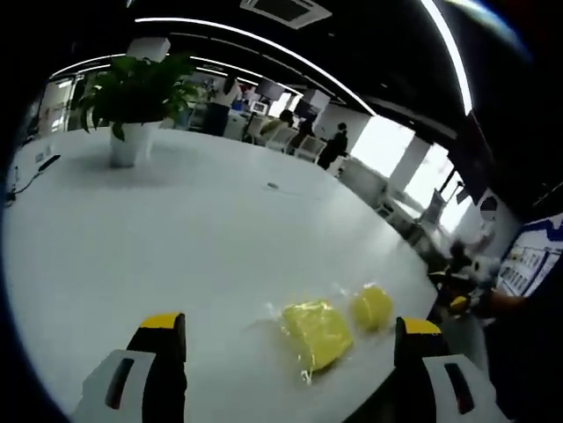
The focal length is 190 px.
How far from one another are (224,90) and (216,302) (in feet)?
9.104

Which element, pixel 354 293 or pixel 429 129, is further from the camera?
pixel 429 129

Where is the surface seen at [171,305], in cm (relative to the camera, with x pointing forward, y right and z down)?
(17.9, -14.4, 9.1)

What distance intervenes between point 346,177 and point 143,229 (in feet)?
5.306

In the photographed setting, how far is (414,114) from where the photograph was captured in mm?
3002

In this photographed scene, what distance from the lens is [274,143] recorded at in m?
2.576

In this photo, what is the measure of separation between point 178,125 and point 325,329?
3.324 meters

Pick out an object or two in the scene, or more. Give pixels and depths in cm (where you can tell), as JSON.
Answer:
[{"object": "rounder block", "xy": [372, 306], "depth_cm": 27.9}, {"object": "squarish block", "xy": [315, 330], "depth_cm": 19.9}, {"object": "large white table", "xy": [175, 239], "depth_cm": 26.0}, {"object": "potted plant", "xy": [132, 97]}]

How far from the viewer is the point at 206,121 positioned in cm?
209.4

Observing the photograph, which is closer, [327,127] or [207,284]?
[207,284]

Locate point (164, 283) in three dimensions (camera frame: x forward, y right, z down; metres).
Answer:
(0.195, -0.165, 0.069)

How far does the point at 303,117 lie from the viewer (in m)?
3.227

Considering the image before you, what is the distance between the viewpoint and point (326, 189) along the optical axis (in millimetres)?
895

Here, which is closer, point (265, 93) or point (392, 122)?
point (265, 93)

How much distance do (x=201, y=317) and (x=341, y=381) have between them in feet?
0.666

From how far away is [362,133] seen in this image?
4.942m

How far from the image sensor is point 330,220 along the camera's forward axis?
0.592m

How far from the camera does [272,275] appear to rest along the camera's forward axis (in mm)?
299
